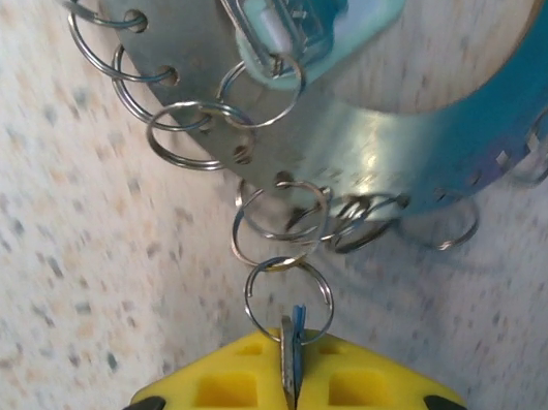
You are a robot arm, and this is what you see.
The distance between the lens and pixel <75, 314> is 4 in.
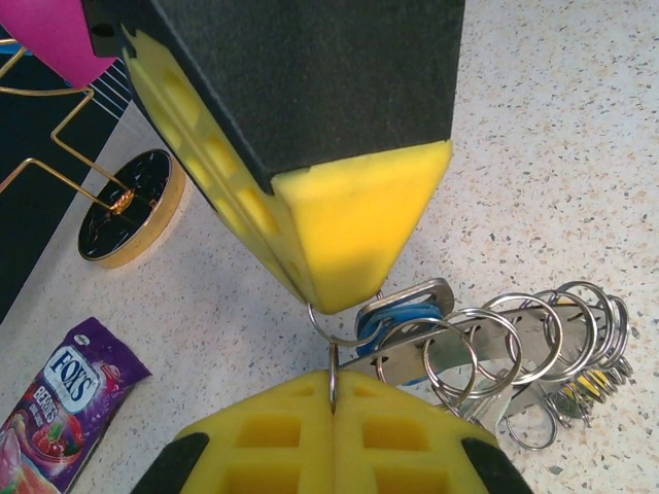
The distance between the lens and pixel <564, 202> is 9 in.
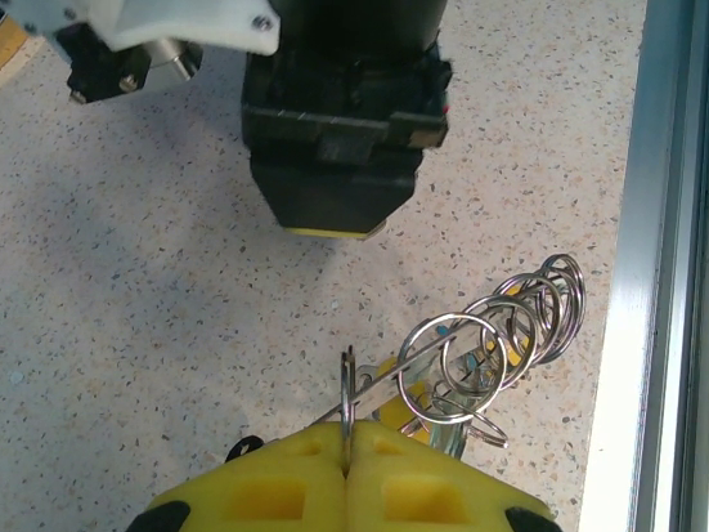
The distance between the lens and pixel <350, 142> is 6 in.
